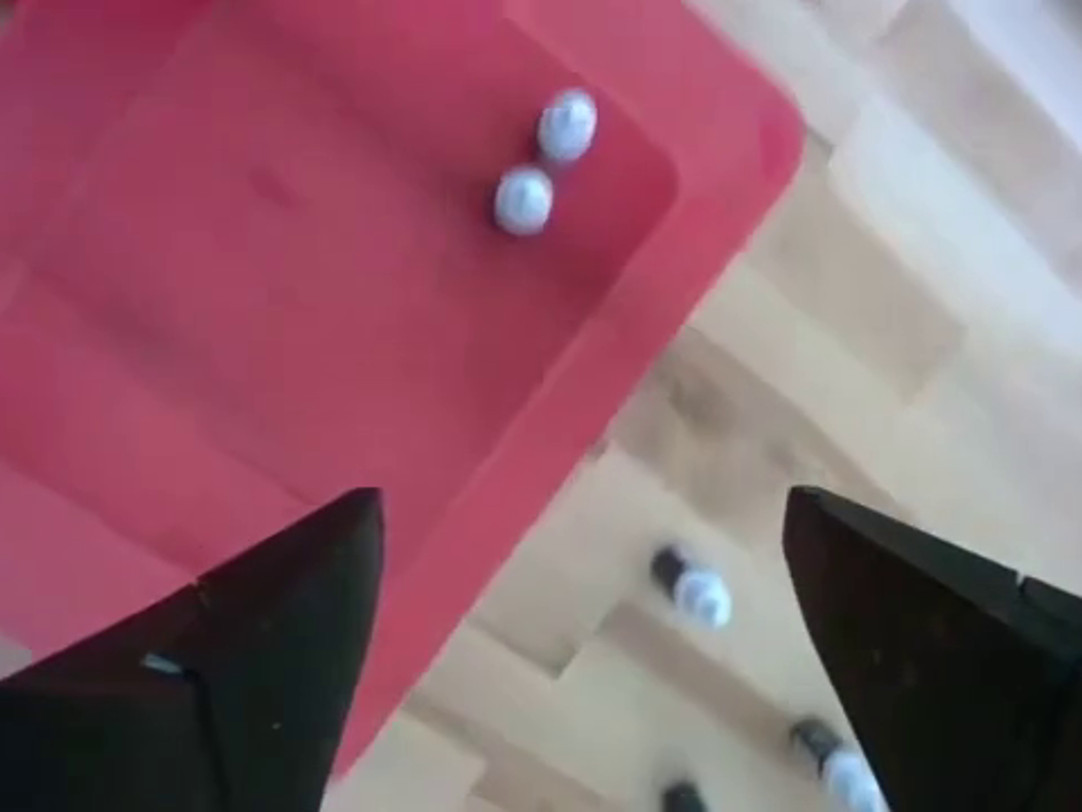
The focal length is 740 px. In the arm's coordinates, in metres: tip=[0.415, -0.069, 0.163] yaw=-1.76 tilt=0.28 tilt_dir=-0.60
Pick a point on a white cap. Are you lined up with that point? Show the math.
White cap: pixel (569, 116)
Going straight down, the gripper lands at: (509, 412)
Offset right in the image ≈ 0.014 m
Offset up in the image ≈ 0.096 m
Image right, in the arm's axes = (cos(yaw), sin(yaw)) = (cos(-1.76), sin(-1.76)) = (-0.188, -0.982)
Image up, in the arm's axes = (-sin(yaw), cos(yaw)) = (0.982, -0.188)
Move = offset right × image right + offset up × image up = 0.014 × (-0.188, -0.982) + 0.096 × (0.982, -0.188) = (0.092, -0.032) m
Target = tip + move = (0.415, -0.069) + (0.092, -0.032) = (0.507, -0.101) m
Length of the move = √(0.092² + (-0.032)²) = 0.097 m
Lined up (within 0.02 m)? 0.097 ≥ 0.02, so no
